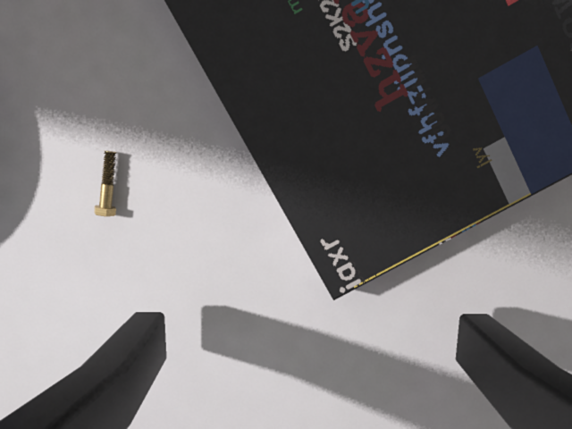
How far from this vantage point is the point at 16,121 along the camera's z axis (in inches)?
5.07

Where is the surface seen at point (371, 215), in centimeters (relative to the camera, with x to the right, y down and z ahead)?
(2.6, 0.0, 11.8)

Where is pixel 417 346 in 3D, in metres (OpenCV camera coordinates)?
(0.048, 0.048, 0.143)

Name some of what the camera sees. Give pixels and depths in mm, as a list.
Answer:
- bolt (106, 186): 128 mm

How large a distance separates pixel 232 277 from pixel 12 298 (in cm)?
7.8

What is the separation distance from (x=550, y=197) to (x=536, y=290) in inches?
1.32

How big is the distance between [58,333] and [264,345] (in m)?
0.07

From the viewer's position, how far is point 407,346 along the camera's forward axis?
0.14 meters

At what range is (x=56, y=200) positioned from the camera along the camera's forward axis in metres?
0.13

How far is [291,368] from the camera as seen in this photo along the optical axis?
0.14 meters

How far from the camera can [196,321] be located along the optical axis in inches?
5.53

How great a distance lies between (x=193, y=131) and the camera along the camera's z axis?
0.426ft

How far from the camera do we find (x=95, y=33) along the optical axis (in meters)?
0.12

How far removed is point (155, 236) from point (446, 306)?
0.348 feet

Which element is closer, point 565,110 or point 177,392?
point 565,110

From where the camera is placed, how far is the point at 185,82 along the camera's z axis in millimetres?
128

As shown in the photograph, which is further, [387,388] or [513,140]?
[387,388]
